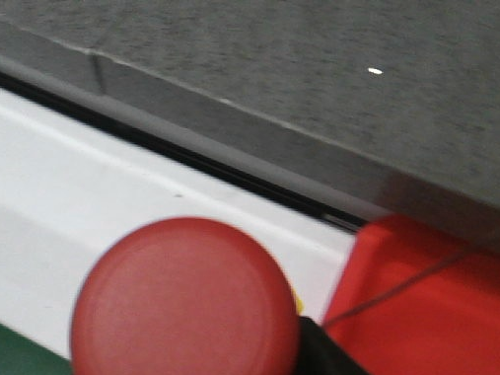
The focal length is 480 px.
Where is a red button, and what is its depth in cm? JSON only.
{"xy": [185, 328], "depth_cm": 7.8}
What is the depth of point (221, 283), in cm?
8.1
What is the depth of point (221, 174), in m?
0.38
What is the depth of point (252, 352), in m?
0.08
